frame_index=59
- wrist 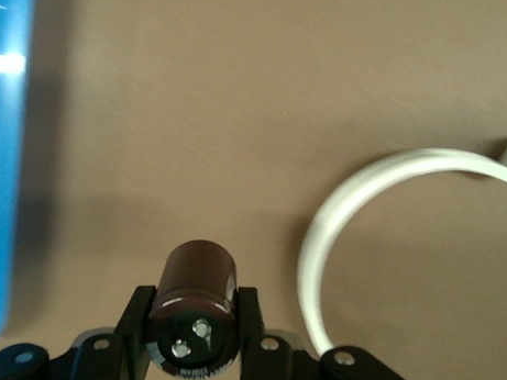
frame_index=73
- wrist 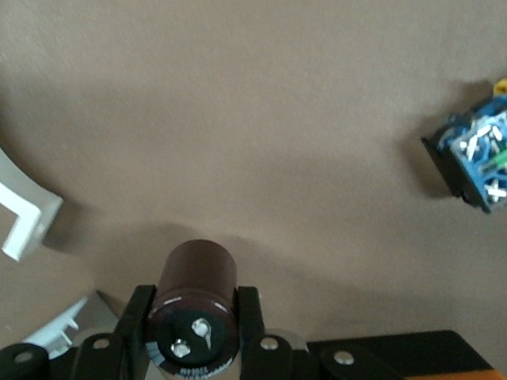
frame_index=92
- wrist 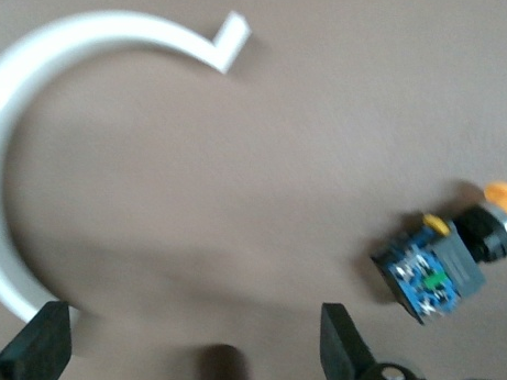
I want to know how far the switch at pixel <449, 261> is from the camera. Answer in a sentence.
The camera sees the switch at pixel <449, 261> at a depth of 21 centimeters.

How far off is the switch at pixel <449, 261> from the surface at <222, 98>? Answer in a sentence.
A string stretched from the surface at <222, 98> to the switch at pixel <449, 261> would measure 14 centimeters.

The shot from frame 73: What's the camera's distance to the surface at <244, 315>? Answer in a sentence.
Along the camera's viewing axis, the surface at <244, 315> is 14 centimeters out.

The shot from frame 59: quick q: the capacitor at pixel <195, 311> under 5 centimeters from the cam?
no

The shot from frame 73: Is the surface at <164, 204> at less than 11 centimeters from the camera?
no

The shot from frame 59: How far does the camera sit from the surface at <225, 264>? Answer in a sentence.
Along the camera's viewing axis, the surface at <225, 264> is 16 centimeters out.

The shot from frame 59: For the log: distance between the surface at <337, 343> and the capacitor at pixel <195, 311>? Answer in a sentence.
The real-world distance between the surface at <337, 343> and the capacitor at pixel <195, 311> is approximately 18 centimeters.

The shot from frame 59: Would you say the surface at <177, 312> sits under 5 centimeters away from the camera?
no

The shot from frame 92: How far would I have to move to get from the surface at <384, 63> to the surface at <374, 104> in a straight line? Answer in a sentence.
The surface at <374, 104> lies at a distance from the surface at <384, 63> of about 2 centimeters.

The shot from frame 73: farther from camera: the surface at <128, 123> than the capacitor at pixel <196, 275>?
yes

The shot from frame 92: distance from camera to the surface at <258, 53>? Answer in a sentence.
The distance from the camera to the surface at <258, 53> comes out to 22 centimeters.

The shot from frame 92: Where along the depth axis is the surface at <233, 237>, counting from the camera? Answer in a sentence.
The distance from the camera to the surface at <233, 237> comes out to 23 centimeters.

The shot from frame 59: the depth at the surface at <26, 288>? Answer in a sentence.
The distance from the camera to the surface at <26, 288> is 27 centimeters.

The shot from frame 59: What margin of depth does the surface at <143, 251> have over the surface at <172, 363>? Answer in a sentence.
The front-to-back separation from the surface at <172, 363> back to the surface at <143, 251> is 13 centimeters.

